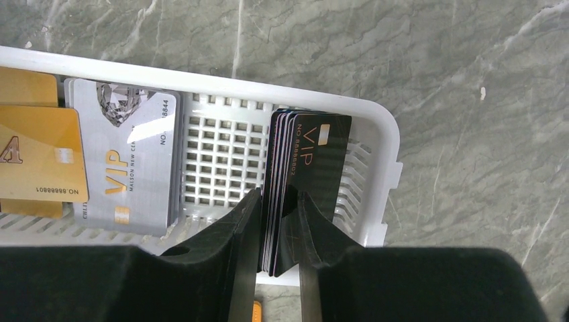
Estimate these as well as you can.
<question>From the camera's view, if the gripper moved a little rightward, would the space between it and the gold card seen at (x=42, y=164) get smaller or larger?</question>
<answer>larger</answer>
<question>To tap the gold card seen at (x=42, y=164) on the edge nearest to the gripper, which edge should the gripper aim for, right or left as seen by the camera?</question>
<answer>right</answer>
